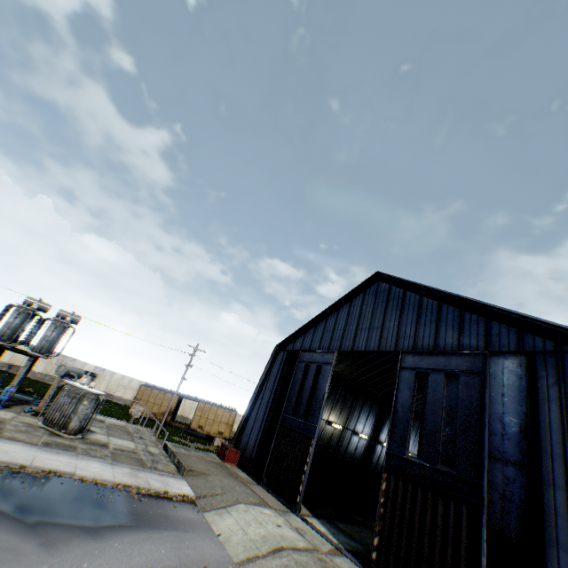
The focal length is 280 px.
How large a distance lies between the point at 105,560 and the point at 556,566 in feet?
46.9

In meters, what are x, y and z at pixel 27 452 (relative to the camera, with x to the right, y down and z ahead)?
(-12.71, 8.35, 14.09)

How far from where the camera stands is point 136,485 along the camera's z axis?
48.4ft

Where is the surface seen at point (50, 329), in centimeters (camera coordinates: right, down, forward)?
(-1781, 348, 2162)

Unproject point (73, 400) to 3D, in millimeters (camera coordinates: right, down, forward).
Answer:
(-14113, 7814, 19016)

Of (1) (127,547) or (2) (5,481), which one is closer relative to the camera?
(1) (127,547)

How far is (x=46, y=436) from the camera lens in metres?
17.2

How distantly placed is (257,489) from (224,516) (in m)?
5.90

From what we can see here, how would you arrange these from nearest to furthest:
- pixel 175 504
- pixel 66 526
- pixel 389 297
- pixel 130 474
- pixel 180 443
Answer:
pixel 66 526
pixel 175 504
pixel 130 474
pixel 389 297
pixel 180 443

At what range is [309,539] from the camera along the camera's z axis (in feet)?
47.0

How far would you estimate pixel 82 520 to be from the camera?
10531 millimetres

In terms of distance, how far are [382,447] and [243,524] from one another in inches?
1103

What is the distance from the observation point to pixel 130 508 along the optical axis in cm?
1262

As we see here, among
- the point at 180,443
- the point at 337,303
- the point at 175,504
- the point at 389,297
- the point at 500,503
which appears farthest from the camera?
the point at 180,443

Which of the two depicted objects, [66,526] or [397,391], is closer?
[66,526]

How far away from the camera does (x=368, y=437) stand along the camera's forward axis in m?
34.8

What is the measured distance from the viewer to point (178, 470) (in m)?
19.5

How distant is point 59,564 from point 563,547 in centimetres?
1542

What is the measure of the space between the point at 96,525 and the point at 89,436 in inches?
470

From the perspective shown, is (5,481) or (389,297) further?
(389,297)

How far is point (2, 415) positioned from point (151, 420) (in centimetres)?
1887

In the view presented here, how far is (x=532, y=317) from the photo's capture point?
12.5 meters

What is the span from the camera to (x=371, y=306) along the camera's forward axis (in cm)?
2134
